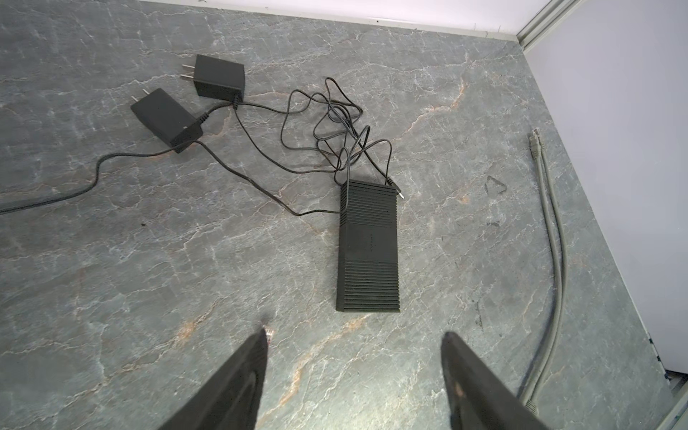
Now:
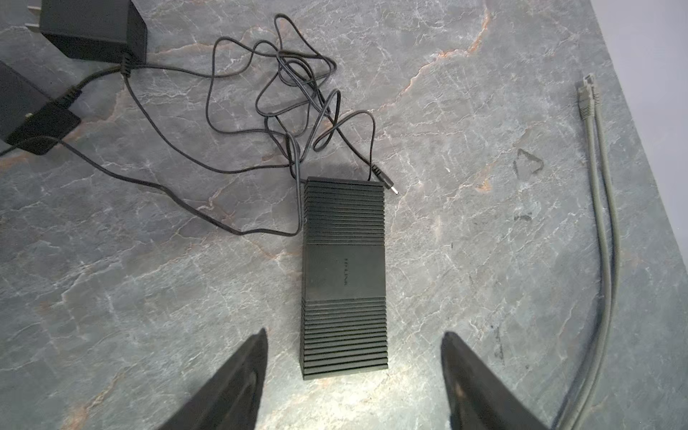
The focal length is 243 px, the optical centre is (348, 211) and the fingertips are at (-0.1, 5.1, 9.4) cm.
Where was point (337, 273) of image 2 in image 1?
[365, 243]
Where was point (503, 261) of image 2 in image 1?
[480, 253]
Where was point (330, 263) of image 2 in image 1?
[360, 236]
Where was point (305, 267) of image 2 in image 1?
[343, 239]
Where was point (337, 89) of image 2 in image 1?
[367, 125]
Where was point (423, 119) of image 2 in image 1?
[420, 150]
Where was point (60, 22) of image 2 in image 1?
[204, 76]
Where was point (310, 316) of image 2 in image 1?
[347, 270]
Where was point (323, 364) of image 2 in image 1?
[356, 303]
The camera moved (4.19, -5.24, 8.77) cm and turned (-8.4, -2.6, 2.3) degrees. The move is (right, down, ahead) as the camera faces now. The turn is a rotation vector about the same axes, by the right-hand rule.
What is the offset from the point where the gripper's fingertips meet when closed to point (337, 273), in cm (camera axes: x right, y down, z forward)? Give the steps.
In image 1: (365, 243)
Lens distortion: small
Corrected for the turn = (365, 243) rotated by (8.4, 2.6, -2.3) degrees = (377, 206)
Parallax in y = 206 - 273 = -67 px
Pixels from centre = 206 - 211 = -5 px
Depth = (focal length × move down - pixels from centre × move ahead) / parallax = (243 × (-5.24) - (-5) × 8.77) / (-67) = (-1273.32 - (-43.85)) / (-67) = -1229.47 / (-67) = 18.4 cm
Right of the camera ≈ -0.8 cm
Down from the camera ≈ 4.4 cm
Offset = (right, down, depth) - fingertips = (-0.8, 4.4, 18.4) - (-0.1, 5.1, 9.4) = (-0.7, -0.7, 9.0) cm
Would closing now pinch that exact spot? no
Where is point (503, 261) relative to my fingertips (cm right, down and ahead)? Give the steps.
In image 1: (480, 253)
Lens distortion: small
Corrected for the turn = (480, 253) rotated by (8.4, 2.6, -2.3) degrees = (494, 212)
Parallax in y = 212 - 261 = -49 px
Pixels from centre = 212 - 211 = 1 px
Depth = (focal length × move down - pixels from centre × move ahead) / parallax = (243 × (-5.24) - 1 × 8.77) / (-49) = (-1273.32 - 8.77) / (-49) = -1282.09 / (-49) = 26.2 cm
Right of the camera ≈ 16.9 cm
Down from the camera ≈ 5.0 cm
Offset = (right, down, depth) - fingertips = (16.9, 5.0, 26.2) - (-0.1, 5.1, 9.4) = (17.0, -0.1, 16.8) cm
Would closing now pinch that exact spot? no
